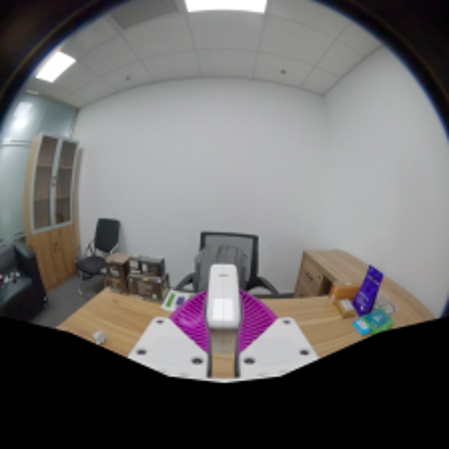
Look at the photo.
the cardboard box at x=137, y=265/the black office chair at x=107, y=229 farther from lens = The black office chair.
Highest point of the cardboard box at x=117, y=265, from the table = 14 cm.
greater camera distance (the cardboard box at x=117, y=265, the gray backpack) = The gray backpack.
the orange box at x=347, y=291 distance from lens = 58 cm.
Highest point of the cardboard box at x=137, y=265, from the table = 16 cm.
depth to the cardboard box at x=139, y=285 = 56 cm.
